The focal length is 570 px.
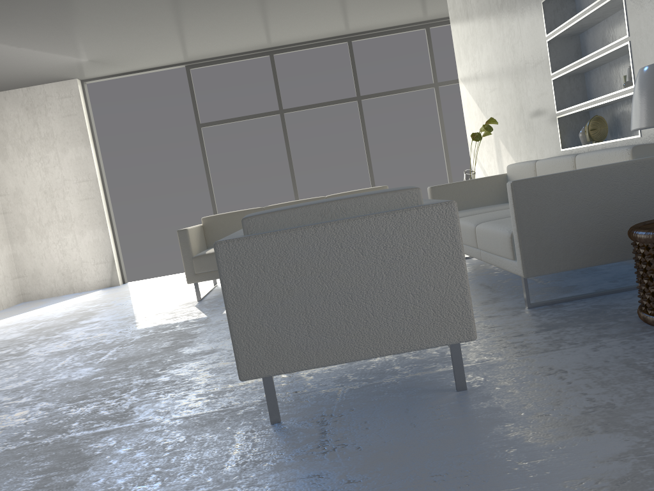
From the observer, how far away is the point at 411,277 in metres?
1.72

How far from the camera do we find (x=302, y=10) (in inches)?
222

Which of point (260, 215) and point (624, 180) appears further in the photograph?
point (624, 180)

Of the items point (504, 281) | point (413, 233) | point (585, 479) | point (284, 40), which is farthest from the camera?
point (284, 40)

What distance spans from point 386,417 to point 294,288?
47cm

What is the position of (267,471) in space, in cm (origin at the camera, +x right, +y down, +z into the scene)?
(-15, 58, 147)

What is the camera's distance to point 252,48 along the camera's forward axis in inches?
264

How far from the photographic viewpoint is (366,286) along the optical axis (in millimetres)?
1720

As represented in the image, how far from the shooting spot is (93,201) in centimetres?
680

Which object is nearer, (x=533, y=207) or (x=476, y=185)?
(x=533, y=207)

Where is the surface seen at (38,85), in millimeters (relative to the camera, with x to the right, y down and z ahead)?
(-3396, -1884, 6671)

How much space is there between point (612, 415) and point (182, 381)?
1.66m

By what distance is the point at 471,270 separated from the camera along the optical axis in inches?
151

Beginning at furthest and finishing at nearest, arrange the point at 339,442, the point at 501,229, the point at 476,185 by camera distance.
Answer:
the point at 476,185
the point at 501,229
the point at 339,442

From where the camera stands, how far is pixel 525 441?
1.39 metres

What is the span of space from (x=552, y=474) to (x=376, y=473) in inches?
15.6

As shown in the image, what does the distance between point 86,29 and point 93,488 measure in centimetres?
468

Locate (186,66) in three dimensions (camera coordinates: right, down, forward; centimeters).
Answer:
(-170, -217, 685)

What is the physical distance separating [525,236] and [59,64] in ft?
17.9

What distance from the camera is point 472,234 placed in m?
3.22

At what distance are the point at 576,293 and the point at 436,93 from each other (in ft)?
15.5

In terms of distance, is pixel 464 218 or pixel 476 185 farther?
pixel 476 185

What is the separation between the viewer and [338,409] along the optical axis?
1799mm
